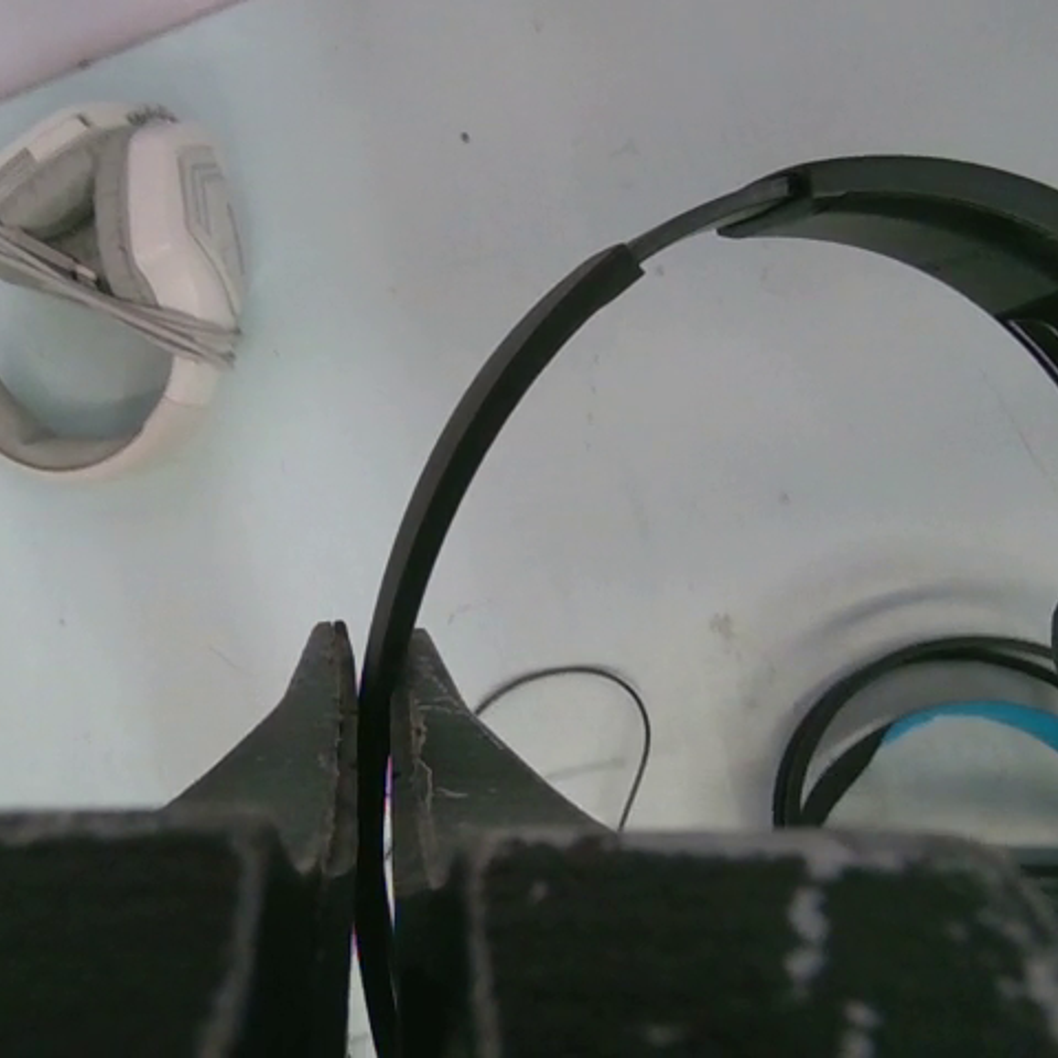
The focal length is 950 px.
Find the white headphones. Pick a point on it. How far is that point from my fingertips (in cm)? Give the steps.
Where the fingertips would meet: at (379, 644), depth ≈ 14.9 cm
White headphones: at (93, 221), depth ≈ 49.3 cm
Forward = object depth - fingertip depth = 49.3 - 14.9 = 34.4 cm
Right of the fingertips ≈ -15.5 cm
Down from the fingertips ≈ -17.9 cm
Straight-line distance = √(forward² + right² + down²) = √(34.4² + (-15.5)² + (-17.9)²) = 41.8 cm
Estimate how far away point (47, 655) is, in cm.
55.5
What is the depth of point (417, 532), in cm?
11.6
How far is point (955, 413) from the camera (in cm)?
45.9
